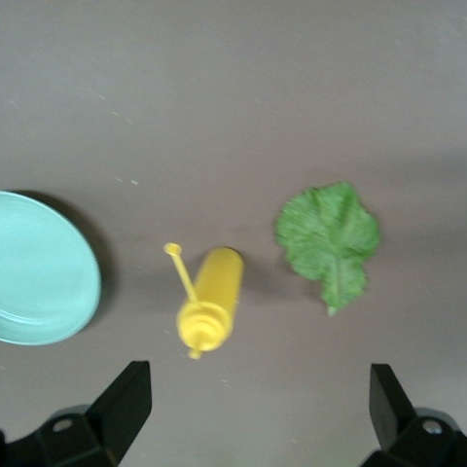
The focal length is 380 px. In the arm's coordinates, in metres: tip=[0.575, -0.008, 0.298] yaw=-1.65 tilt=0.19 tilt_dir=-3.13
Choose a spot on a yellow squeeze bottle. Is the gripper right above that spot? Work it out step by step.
Yellow squeeze bottle: pixel (204, 320)
Going straight down, the gripper lands at: (272, 210)
Gap right in the picture ~ -0.057 m
Gap up in the picture ~ -0.061 m
Picture right, in the arm's axes = (cos(yaw), sin(yaw)) = (cos(-1.65), sin(-1.65)) = (-0.079, -0.997)
Picture up, in the arm's axes = (-sin(yaw), cos(yaw)) = (0.997, -0.079)
Move = gap right * picture right + gap up * picture up = -0.057 * (-0.079, -0.997) + (-0.061) * (0.997, -0.079) = (-0.056, 0.062) m
Target = tip + move = (0.575, -0.008) + (-0.056, 0.062) = (0.519, 0.054) m
Length of the move = sqrt((-0.056)**2 + 0.062**2) = 0.084 m
Lined up (within 0.02 m)? 0.084 >= 0.02, so no
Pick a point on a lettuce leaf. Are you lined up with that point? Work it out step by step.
Lettuce leaf: pixel (328, 233)
Going straight down, the gripper lands at: (272, 210)
Gap right in the picture ~ 0.066 m
Gap up in the picture ~ -0.028 m
Picture right, in the arm's axes = (cos(yaw), sin(yaw)) = (cos(-1.65), sin(-1.65)) = (-0.079, -0.997)
Picture up, in the arm's axes = (-sin(yaw), cos(yaw)) = (0.997, -0.079)
Move = gap right * picture right + gap up * picture up = 0.066 * (-0.079, -0.997) + (-0.028) * (0.997, -0.079) = (-0.033, -0.064) m
Target = tip + move = (0.575, -0.008) + (-0.033, -0.064) = (0.542, -0.072) m
Length of the move = sqrt((-0.033)**2 + (-0.064)**2) = 0.072 m
Lined up (within 0.02 m)? 0.072 >= 0.02, so no
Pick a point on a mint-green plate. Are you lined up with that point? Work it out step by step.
Mint-green plate: pixel (36, 267)
Going straight down, the gripper lands at: (272, 210)
Gap right in the picture ~ -0.292 m
Gap up in the picture ~ -0.064 m
Picture right, in the arm's axes = (cos(yaw), sin(yaw)) = (cos(-1.65), sin(-1.65)) = (-0.079, -0.997)
Picture up, in the arm's axes = (-sin(yaw), cos(yaw)) = (0.997, -0.079)
Move = gap right * picture right + gap up * picture up = -0.292 * (-0.079, -0.997) + (-0.064) * (0.997, -0.079) = (-0.041, 0.296) m
Target = tip + move = (0.575, -0.008) + (-0.041, 0.296) = (0.534, 0.288) m
Length of the move = sqrt((-0.041)**2 + 0.296**2) = 0.299 m
Lined up (within 0.02 m)? 0.299 >= 0.02, so no
